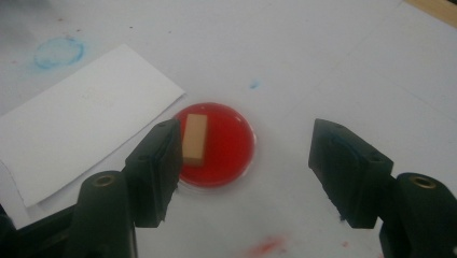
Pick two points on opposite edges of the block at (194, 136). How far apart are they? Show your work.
True size ≈ 3.8 cm
Opposite edges: (192, 164), (196, 114)
Apparent size = √((196 − 192)² + (164 − 114)²) = 50 px
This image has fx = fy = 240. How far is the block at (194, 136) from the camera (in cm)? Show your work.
Depth = focal length × true size / apparent size = 240 × 3.8 / 50 = 18.2 cm
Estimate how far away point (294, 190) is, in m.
0.194
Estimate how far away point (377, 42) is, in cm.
28.5
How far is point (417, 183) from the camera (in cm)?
6.7
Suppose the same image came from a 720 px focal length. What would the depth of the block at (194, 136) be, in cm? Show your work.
Depth = focal length × true size / apparent size = 720 × 3.8 / 50 = 54.7 cm
